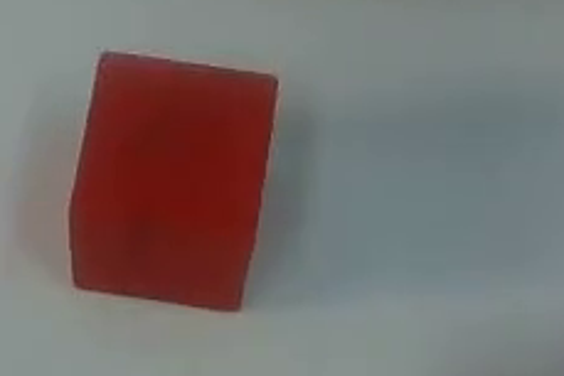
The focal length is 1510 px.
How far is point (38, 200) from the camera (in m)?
0.440
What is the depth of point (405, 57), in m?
0.456
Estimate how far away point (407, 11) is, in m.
0.463
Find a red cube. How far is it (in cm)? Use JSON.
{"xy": [168, 178], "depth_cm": 38.7}
